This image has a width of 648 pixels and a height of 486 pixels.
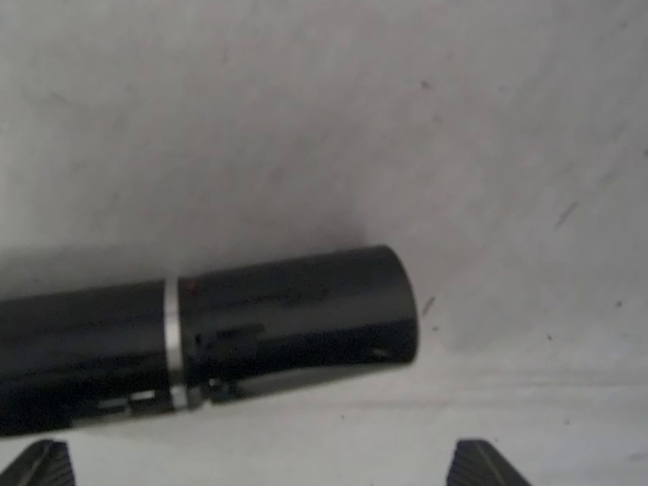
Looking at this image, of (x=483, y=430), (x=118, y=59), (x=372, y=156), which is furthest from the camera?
(x=483, y=430)

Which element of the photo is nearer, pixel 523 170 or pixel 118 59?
pixel 118 59

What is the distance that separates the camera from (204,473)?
12.1 cm

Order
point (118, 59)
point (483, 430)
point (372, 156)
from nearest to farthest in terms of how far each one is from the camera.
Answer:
1. point (118, 59)
2. point (372, 156)
3. point (483, 430)

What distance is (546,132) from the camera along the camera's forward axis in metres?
0.094

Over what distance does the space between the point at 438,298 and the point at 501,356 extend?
2.7 centimetres

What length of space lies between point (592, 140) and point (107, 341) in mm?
93

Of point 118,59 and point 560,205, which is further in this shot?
point 560,205

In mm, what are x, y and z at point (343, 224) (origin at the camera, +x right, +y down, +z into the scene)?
(3, -3, 93)

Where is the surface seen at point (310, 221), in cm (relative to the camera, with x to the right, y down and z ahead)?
(-0.3, -0.4, 9.0)

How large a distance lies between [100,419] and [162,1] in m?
0.062

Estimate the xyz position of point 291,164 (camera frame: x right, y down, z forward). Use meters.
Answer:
(-0.006, -0.013, 0.083)

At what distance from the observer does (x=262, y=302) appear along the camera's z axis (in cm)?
8.3

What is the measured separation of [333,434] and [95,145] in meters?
0.086

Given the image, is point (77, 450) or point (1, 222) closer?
point (1, 222)

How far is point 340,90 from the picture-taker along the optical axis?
78 mm

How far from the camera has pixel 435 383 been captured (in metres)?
0.125

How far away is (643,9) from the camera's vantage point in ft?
0.281

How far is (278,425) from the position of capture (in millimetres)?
119

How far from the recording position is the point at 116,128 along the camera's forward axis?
71mm

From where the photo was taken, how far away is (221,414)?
0.366 ft

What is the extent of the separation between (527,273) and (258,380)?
6.3 cm

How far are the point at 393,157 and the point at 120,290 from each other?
0.052 metres
